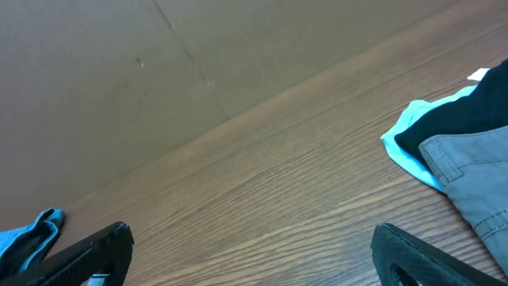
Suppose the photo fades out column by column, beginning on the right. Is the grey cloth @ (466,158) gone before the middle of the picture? yes
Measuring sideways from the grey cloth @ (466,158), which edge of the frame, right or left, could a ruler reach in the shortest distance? right
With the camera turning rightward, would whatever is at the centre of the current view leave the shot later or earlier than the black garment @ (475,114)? earlier
